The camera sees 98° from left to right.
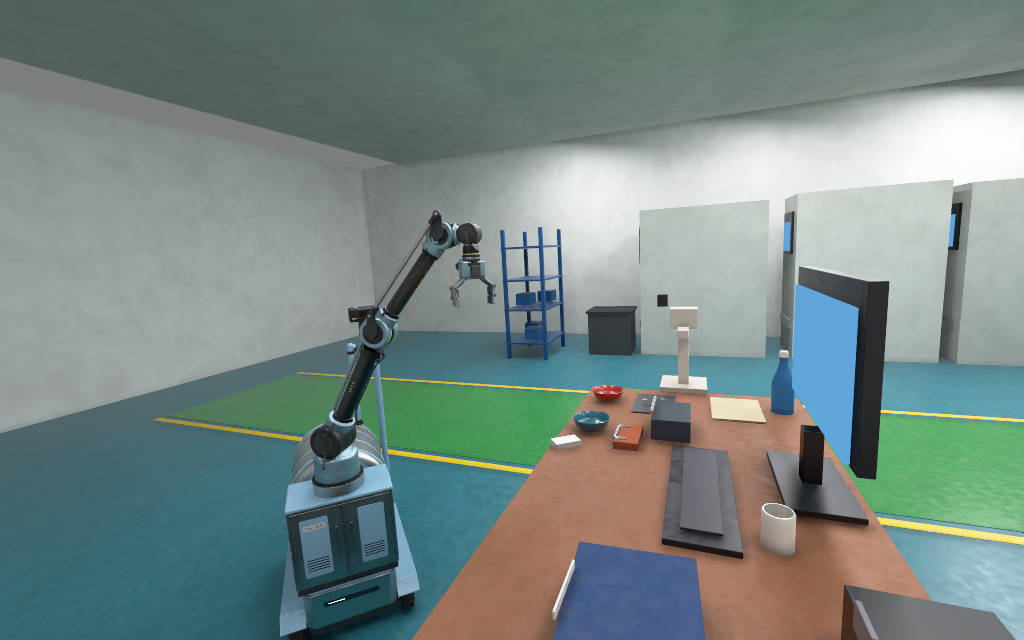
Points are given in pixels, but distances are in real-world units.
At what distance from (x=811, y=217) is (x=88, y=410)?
345.83 inches

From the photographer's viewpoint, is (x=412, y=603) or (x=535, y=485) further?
(x=412, y=603)

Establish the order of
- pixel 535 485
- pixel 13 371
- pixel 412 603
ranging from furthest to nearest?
pixel 13 371
pixel 412 603
pixel 535 485

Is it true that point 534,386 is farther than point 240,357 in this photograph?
No

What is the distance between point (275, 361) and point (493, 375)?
393.1 centimetres

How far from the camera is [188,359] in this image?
6.219 meters

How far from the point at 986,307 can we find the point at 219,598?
727.6 centimetres

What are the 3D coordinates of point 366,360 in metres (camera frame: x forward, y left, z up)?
(1.694, 0.551, -0.153)

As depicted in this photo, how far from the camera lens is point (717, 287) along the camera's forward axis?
587.2 centimetres

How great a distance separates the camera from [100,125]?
208.21 inches

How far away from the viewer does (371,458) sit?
2.034 metres

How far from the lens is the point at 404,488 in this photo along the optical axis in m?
2.995

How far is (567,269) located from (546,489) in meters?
6.920

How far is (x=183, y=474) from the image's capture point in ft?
11.105

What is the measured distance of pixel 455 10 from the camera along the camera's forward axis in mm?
3507

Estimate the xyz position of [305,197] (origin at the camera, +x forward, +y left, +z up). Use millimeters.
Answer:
(8071, 3724, 2209)

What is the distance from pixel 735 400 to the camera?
2054 millimetres

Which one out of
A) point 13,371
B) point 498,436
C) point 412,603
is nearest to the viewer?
point 412,603

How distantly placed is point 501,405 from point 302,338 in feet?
16.695

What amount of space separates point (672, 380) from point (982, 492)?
1.999m

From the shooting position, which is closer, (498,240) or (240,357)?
(240,357)

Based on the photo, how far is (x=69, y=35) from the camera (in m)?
3.557

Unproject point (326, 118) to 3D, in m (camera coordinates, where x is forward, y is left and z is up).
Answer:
(5.930, 2.458, 2.670)
